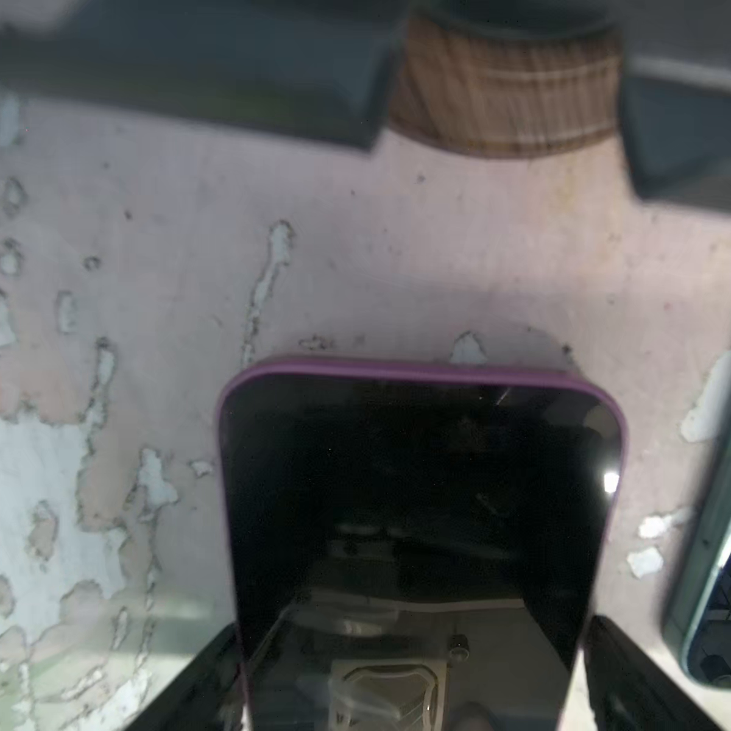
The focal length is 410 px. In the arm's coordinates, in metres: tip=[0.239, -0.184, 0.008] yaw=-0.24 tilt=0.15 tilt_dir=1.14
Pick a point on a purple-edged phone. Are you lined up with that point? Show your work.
Purple-edged phone: pixel (416, 646)
Where the gripper would land: (411, 637)
Gap right in the picture ~ 0.001 m
Gap up in the picture ~ 0.005 m, ignoring height (the point only appears below the landing spot because of the viewpoint)
Picture right, in the arm's axes = (cos(yaw), sin(yaw)) = (cos(-0.24), sin(-0.24)) = (0.971, -0.238)
Picture up, in the arm's axes = (-sin(yaw), cos(yaw)) = (0.238, 0.971)
Move = gap right * picture right + gap up * picture up = 0.001 * (0.971, -0.238) + 0.005 * (0.238, 0.971) = (0.002, 0.005) m
Target = tip + move = (0.239, -0.184) + (0.002, 0.005) = (0.241, -0.179) m
Length of the move = sqrt(0.002**2 + 0.005**2) = 0.005 m
Lined up (within 0.02 m)? 0.005 < 0.02, so yes
